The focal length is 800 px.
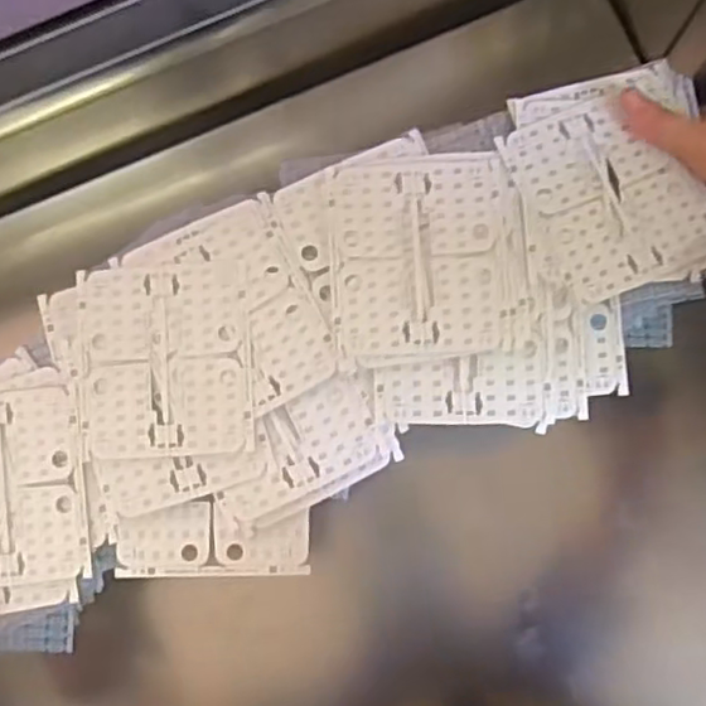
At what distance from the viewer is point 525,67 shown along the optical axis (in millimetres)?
812

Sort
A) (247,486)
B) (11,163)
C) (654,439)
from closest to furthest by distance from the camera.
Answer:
(247,486) → (11,163) → (654,439)

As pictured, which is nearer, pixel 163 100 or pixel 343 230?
pixel 343 230

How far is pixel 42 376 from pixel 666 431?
560 mm

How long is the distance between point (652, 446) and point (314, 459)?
0.433 m

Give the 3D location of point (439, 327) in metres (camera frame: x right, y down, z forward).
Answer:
(0.051, -0.015, 0.484)

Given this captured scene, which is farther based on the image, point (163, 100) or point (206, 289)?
point (163, 100)

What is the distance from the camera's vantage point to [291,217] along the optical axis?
0.499 m

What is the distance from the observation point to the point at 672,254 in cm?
50.2

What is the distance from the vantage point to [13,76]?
1.886 ft

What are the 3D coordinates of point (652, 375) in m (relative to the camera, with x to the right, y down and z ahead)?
(0.282, 0.022, 0.773)

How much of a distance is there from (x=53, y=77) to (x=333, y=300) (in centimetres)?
28.2

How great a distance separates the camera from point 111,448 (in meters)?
0.476

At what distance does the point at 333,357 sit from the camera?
0.482 m

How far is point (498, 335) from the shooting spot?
0.484m

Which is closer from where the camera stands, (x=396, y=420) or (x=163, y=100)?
(x=396, y=420)

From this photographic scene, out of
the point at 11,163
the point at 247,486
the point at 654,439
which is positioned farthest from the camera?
the point at 654,439

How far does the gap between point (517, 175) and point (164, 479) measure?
281 mm

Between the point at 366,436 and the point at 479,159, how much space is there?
0.596 feet

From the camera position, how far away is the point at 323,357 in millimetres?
482

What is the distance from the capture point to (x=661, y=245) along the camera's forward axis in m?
0.502

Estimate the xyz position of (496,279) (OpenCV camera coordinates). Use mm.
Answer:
(85, -43, 490)

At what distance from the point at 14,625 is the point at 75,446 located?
0.404 feet
